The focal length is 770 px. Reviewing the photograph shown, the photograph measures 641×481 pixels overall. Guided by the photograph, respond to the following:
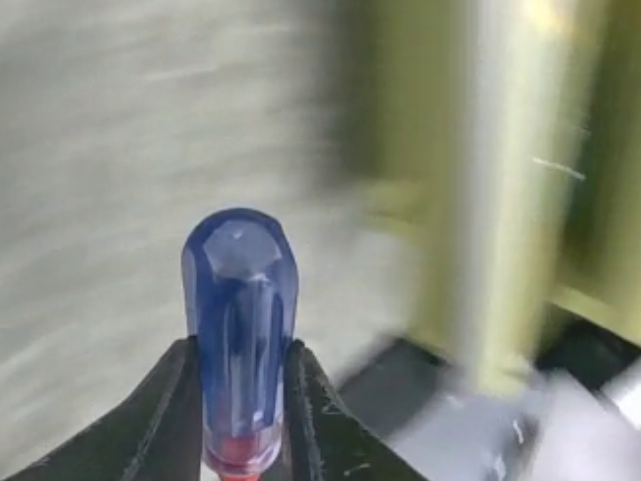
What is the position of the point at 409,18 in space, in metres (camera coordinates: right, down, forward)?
(0.030, -0.076, 0.269)

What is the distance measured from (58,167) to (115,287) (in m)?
0.07

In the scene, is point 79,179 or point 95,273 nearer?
point 79,179

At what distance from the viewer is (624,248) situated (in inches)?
14.28

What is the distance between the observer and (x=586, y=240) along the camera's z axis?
381 mm

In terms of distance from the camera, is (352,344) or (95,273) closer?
(95,273)

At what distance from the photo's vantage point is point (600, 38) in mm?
337

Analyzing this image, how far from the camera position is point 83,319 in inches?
12.73

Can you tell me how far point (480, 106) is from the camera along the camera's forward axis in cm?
25.9

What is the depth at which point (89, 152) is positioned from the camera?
297 millimetres

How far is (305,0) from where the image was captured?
376 millimetres

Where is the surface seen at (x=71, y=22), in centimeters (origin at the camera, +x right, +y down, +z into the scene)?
(-8.8, -7.8, 27.1)

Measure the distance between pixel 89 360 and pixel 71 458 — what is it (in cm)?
26.1

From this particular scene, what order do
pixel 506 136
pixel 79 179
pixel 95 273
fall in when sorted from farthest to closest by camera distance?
pixel 95 273
pixel 79 179
pixel 506 136

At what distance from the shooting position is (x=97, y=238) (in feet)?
1.03

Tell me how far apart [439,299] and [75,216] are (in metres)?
0.15

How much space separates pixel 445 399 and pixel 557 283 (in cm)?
36.9
